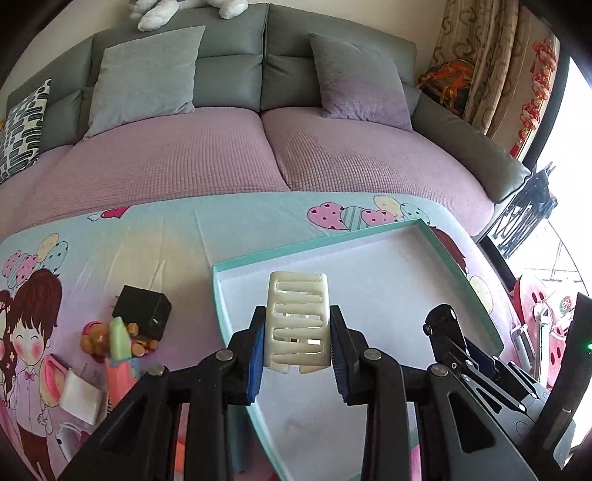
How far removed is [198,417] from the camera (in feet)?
0.153

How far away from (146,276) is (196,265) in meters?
0.062

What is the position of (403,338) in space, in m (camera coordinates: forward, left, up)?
(0.214, -0.116, -0.090)

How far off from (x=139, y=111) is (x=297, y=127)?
1.629 ft

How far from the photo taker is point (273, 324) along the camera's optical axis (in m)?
0.103

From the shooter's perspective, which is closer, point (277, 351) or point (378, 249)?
point (277, 351)

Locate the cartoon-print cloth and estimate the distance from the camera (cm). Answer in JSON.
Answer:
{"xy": [111, 241], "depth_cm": 23.3}

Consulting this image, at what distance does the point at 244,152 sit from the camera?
0.429m

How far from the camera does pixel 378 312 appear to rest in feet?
0.757

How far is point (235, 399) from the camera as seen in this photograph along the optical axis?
64 millimetres

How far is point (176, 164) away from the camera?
1.207 ft

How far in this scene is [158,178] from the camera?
0.339m

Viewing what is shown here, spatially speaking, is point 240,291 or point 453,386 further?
point 240,291

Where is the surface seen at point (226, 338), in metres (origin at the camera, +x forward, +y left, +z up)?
(0.172, 0.056, -0.068)

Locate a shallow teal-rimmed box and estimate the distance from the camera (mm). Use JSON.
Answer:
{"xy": [407, 277], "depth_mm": 265}

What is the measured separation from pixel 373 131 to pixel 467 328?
615mm

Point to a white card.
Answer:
[80,396]

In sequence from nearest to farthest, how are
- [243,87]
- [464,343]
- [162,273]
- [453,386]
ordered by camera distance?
[453,386]
[464,343]
[162,273]
[243,87]

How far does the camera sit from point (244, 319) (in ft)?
0.679

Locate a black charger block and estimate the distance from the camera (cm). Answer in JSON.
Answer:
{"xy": [143, 311], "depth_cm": 16.9}

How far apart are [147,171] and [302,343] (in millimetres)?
423
